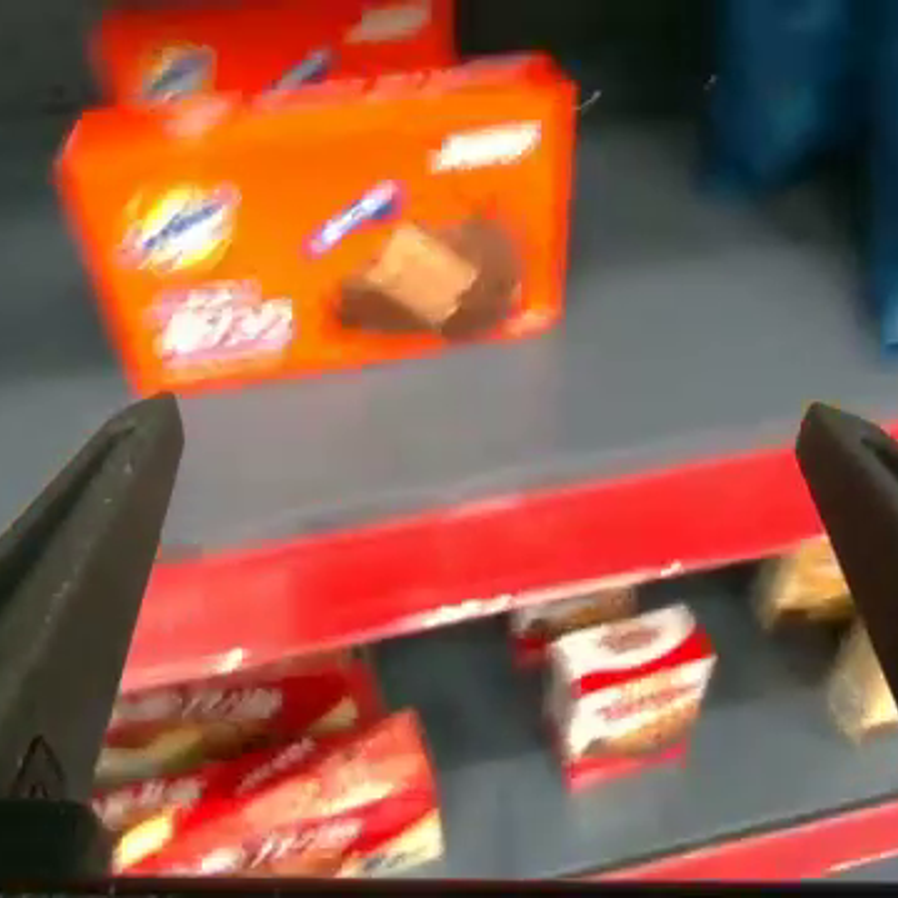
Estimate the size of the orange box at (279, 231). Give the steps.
Real size ≈ 17.9 cm
Edge pixels: (87, 256), (566, 194)
Size in the image = √((566 - 87)² + (256 - 194)²) = 483 px
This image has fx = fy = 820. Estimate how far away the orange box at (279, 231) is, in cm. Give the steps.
Depth = focal length · real size / size in the image = 820 · 17.9 / 483 = 30.4 cm
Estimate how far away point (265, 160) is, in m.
0.28
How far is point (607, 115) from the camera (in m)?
0.53
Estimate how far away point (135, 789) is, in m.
0.53
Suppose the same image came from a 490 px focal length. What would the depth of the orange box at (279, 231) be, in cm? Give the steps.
Depth = focal length · real size / size in the image = 490 · 17.9 / 483 = 18.2 cm
